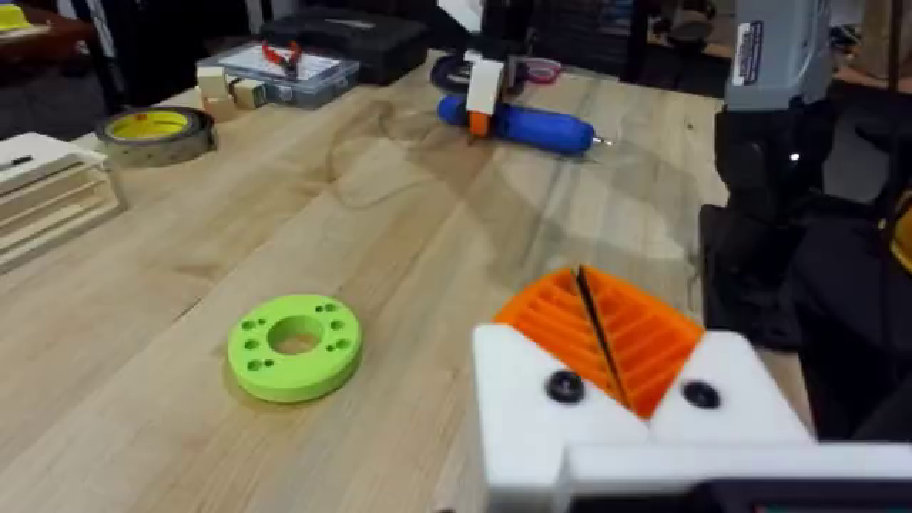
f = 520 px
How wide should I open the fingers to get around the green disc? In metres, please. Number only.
0.086
